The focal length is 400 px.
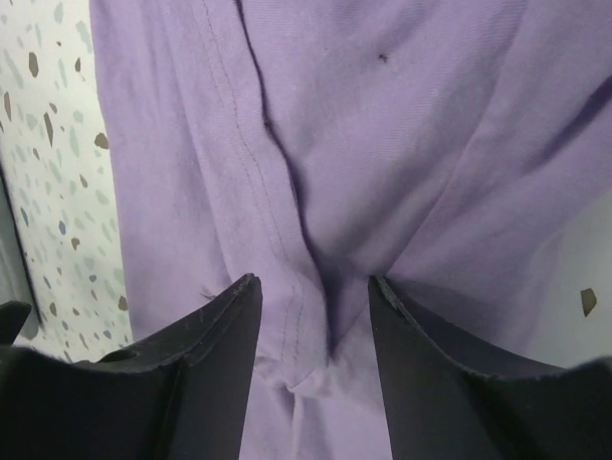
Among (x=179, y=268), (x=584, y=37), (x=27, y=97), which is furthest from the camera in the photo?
(x=27, y=97)

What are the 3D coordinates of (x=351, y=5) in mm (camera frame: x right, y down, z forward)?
(14, -67, 117)

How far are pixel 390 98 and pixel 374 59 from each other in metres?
0.013

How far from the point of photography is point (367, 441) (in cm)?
18.4

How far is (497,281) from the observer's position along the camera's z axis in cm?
11.7

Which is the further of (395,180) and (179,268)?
(179,268)

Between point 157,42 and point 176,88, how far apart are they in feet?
0.076

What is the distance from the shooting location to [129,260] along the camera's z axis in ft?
0.890

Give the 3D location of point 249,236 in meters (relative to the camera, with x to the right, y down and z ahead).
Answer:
(-0.024, 0.003, 0.168)

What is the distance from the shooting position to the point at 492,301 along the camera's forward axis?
121 mm

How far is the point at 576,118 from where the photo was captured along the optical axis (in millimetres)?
95

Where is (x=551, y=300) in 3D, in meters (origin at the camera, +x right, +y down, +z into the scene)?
(0.075, 0.022, 0.118)

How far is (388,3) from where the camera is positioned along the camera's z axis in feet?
0.370

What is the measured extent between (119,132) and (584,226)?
0.749 ft

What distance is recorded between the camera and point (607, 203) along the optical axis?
0.104 meters

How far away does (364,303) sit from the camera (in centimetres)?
15.2

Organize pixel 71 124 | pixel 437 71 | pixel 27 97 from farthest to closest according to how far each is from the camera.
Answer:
pixel 27 97 > pixel 71 124 > pixel 437 71

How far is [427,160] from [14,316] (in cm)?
28.3

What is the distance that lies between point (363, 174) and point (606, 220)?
0.071 meters

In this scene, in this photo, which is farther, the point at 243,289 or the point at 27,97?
the point at 27,97

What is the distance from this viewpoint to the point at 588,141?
0.095m

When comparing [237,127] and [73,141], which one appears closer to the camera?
[237,127]

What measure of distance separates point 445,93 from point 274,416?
194 mm
